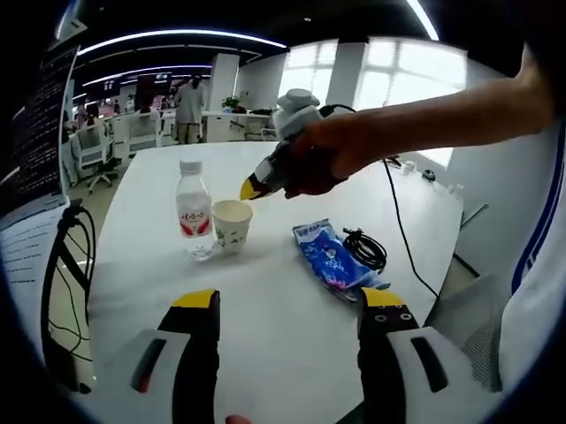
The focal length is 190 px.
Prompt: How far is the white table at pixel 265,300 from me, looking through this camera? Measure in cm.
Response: 26.0

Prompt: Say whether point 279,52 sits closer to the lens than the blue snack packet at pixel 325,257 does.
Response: No.

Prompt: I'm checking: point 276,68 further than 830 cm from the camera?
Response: No.

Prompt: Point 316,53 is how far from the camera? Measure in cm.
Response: 298.4

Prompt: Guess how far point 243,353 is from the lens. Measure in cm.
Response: 18.2

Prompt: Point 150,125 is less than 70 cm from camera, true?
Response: No.

